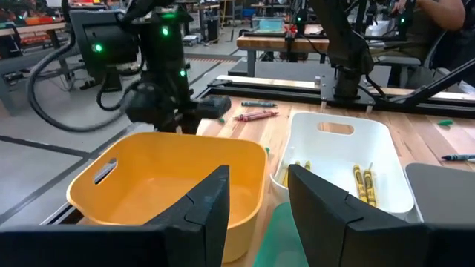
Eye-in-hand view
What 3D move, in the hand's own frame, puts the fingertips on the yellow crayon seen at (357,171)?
6.9 inches to the right, 5.0 inches down, 9.4 inches forward
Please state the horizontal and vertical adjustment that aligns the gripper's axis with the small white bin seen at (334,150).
5.8 inches to the right, 4.1 inches down
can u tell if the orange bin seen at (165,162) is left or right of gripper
left
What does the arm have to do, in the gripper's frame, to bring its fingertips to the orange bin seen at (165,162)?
4.7 inches to the left, 4.1 inches down, 8.8 inches forward
